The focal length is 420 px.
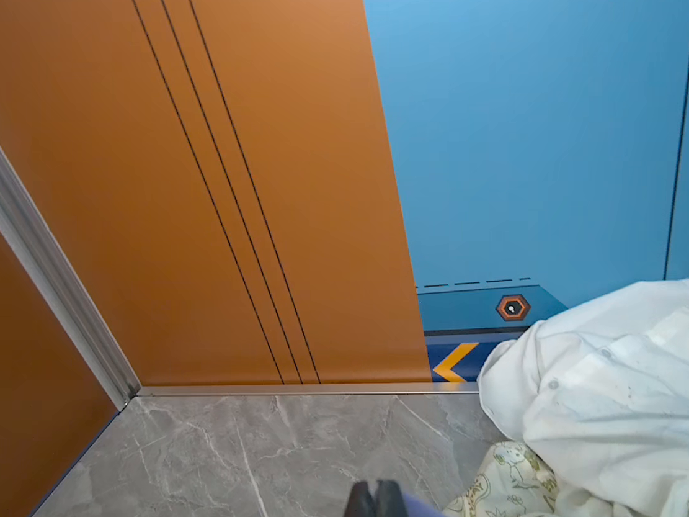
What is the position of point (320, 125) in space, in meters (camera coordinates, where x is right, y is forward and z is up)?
(-0.028, 0.531, 0.156)

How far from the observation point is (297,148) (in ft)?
1.82

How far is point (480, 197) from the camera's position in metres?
0.52

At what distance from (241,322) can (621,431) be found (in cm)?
56.4

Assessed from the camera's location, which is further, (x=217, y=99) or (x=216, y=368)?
(x=216, y=368)

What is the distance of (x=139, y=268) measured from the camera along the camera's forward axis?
2.391 ft

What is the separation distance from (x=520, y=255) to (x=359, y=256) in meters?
0.22

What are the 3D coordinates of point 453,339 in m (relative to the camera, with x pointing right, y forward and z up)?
(0.168, 0.631, -0.117)

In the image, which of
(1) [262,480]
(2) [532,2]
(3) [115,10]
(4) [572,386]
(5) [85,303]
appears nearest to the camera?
(2) [532,2]

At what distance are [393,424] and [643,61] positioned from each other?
51.6 centimetres

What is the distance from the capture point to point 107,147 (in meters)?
0.63

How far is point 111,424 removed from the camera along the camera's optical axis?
77.5 cm

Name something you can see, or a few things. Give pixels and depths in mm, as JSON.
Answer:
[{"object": "white shirt", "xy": [663, 393], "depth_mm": 435}]

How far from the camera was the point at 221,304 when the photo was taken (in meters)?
0.72

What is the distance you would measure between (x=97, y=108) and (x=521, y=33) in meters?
0.55

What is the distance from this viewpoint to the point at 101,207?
0.69 metres

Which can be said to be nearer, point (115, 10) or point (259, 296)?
point (115, 10)

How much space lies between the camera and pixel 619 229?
490 millimetres
